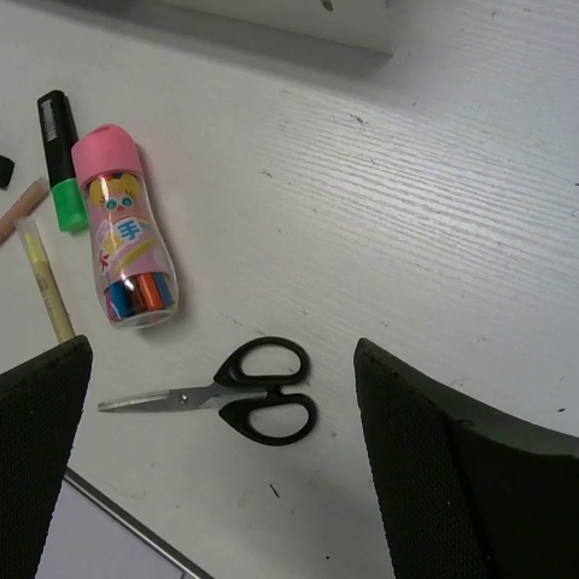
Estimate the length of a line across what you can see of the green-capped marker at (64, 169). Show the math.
Actual span ≈ 10.8 cm
Edges: (52, 91), (75, 231)
Span in the image = √((75 - 52)² + (231 - 91)²) = 142 px
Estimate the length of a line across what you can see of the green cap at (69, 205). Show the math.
Actual span ≈ 3.6 cm
Edges: (64, 181), (75, 232)
Span in the image = √((75 - 64)² + (232 - 181)²) = 52 px
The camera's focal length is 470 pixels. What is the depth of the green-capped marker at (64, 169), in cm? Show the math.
Depth = focal length · actual span / span in the image = 470 · 10.8 / 142 = 35.7 cm
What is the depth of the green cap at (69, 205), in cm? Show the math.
Depth = focal length · actual span / span in the image = 470 · 3.6 / 52 = 32.5 cm
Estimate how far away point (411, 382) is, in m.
0.106
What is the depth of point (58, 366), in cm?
12.3
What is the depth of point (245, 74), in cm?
29.9
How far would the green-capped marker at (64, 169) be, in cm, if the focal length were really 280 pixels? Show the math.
Depth = focal length · actual span / span in the image = 280 · 10.8 / 142 = 21.3 cm
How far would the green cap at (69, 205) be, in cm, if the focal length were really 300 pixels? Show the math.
Depth = focal length · actual span / span in the image = 300 · 3.6 / 52 = 20.8 cm
